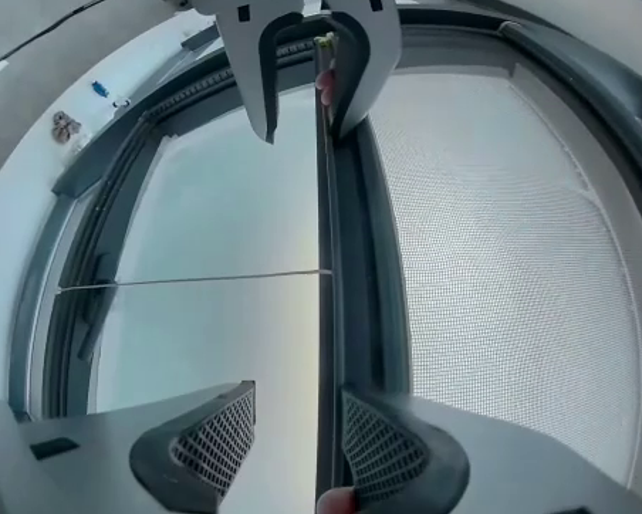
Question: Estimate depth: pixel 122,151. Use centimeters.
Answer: 30.5 cm

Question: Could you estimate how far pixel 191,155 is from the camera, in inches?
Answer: 14.1 in

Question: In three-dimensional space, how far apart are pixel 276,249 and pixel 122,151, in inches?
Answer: 16.0 in

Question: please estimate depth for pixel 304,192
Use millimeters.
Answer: 253 mm

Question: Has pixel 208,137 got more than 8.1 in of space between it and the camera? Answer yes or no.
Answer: yes

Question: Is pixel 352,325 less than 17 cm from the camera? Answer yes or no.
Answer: yes

